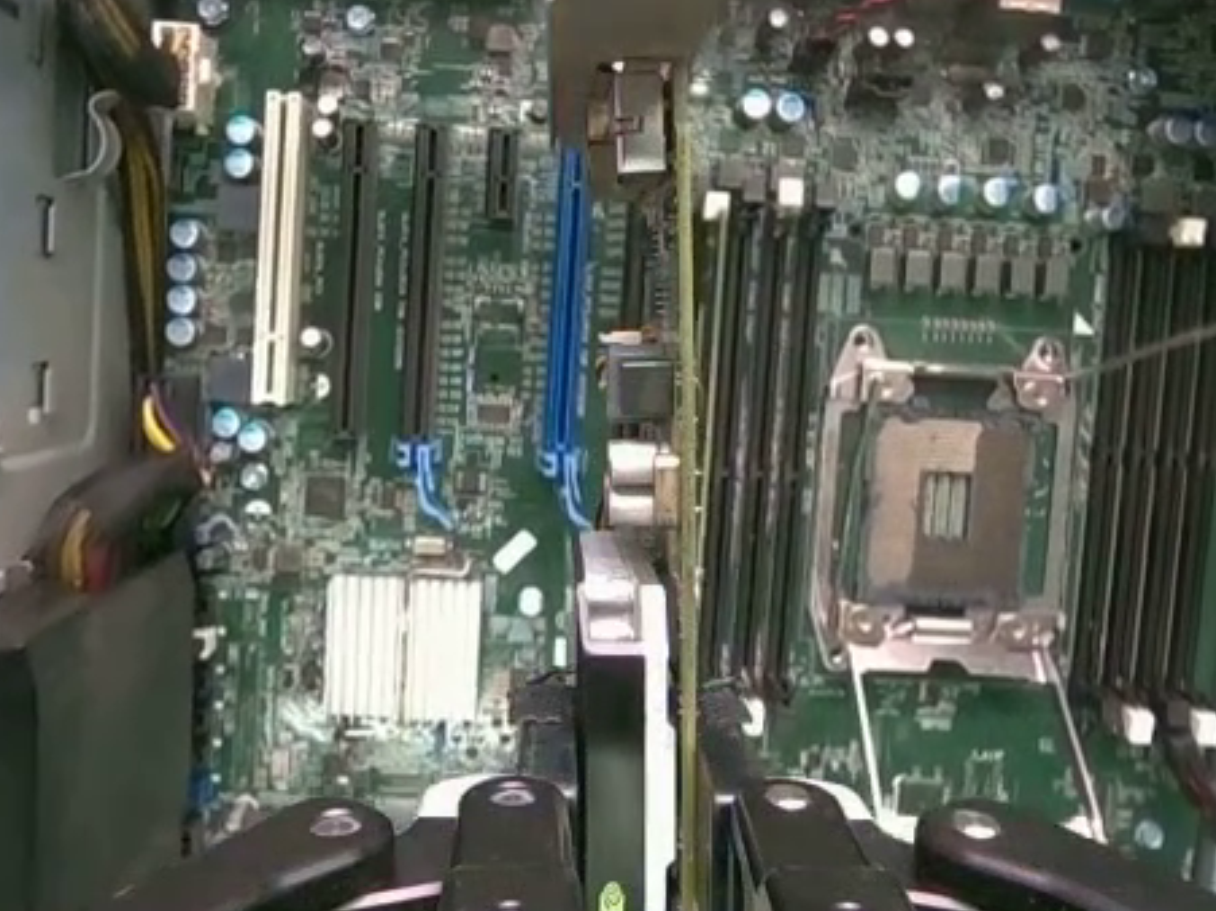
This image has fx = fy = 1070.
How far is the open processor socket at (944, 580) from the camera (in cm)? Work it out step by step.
Actual size ≈ 7.7 cm
Edge pixels: (814, 588), (1067, 573)
Size in pixels = sqrt((1067 - 814)^2 + (588 - 573)^2) = 253 px
Distance = focal length * actual size / size in pixels = 1070 * 7.7 / 253 = 32.6 cm
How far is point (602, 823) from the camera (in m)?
0.127
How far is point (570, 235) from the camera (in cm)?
30.3
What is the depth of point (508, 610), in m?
0.312
